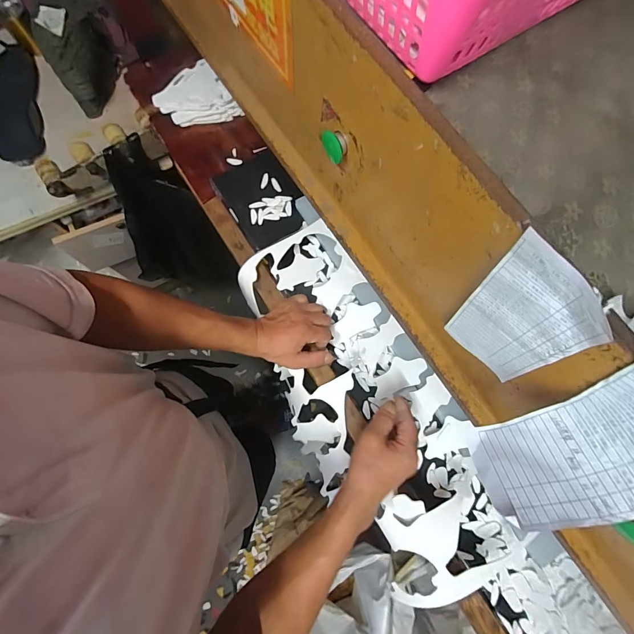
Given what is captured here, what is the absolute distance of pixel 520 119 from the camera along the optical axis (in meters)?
0.305

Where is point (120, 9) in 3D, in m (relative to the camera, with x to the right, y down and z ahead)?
(-0.773, -1.209, 1.345)

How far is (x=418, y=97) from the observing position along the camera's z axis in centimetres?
28.8

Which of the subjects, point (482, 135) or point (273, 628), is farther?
point (273, 628)

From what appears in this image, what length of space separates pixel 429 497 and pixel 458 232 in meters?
0.419

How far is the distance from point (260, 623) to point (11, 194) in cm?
98.8

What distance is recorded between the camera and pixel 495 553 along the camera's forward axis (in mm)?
521

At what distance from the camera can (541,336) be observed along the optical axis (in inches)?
12.08

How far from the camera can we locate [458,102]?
316 mm

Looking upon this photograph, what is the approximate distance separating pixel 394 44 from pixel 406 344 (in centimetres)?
40.1

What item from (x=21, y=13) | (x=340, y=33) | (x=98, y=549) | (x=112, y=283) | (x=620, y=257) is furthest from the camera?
(x=21, y=13)

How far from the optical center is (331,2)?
0.311 m

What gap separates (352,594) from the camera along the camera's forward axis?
1.183 m

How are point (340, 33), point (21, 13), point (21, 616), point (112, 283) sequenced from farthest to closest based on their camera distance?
point (21, 13)
point (112, 283)
point (340, 33)
point (21, 616)

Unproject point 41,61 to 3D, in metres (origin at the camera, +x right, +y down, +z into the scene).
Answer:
(-0.696, -0.645, 0.864)

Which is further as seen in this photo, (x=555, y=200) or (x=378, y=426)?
(x=378, y=426)

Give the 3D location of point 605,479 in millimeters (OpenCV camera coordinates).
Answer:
(229, 129, 271)

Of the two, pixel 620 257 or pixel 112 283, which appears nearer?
pixel 620 257

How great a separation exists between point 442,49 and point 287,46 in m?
0.221

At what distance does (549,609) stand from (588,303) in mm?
541

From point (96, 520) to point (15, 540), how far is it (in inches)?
2.00

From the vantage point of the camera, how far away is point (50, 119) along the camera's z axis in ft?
2.783

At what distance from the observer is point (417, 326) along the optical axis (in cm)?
51.0
